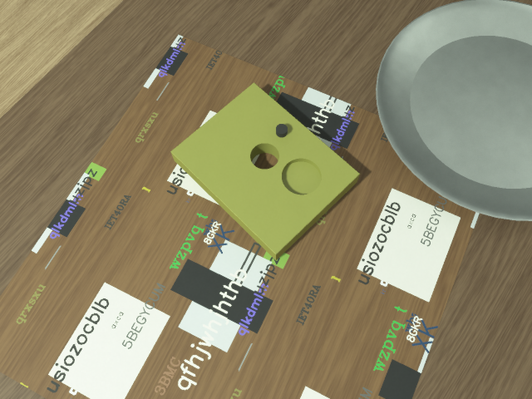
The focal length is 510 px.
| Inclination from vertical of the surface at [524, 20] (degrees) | 69 |
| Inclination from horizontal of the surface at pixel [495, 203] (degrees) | 20 |
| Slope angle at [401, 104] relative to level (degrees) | 17 |
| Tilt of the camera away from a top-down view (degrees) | 22 |
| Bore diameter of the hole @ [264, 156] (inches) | 1 |
